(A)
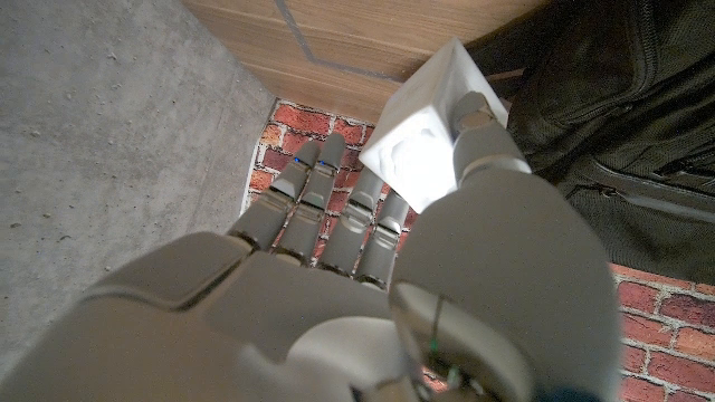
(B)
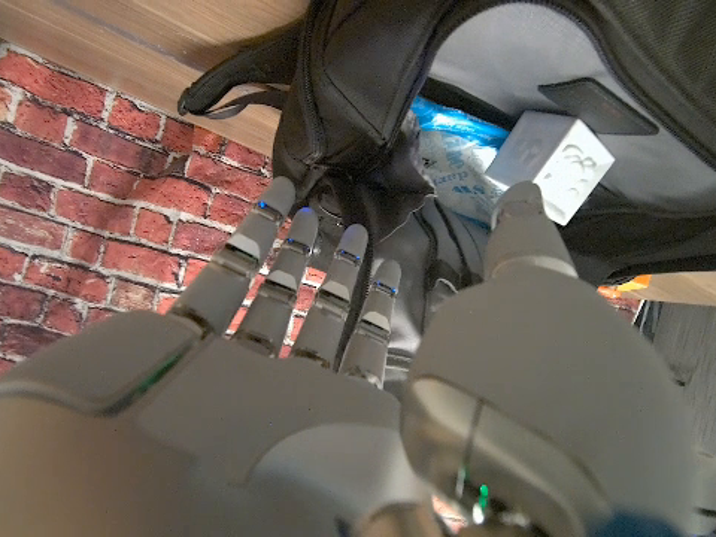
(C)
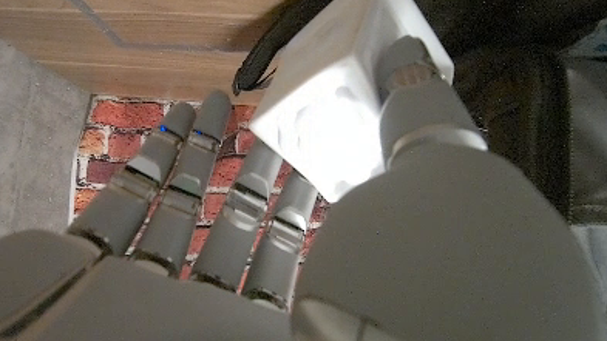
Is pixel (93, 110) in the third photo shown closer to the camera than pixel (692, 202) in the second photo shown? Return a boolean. False
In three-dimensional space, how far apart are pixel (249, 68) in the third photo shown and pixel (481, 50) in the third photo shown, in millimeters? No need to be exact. 284 millimetres
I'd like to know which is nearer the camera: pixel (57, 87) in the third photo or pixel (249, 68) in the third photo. Pixel (249, 68) in the third photo
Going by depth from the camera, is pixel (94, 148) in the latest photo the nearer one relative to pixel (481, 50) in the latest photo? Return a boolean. False
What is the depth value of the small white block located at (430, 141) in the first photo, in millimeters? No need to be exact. 112 millimetres
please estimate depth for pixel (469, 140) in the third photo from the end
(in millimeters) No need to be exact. 84 millimetres
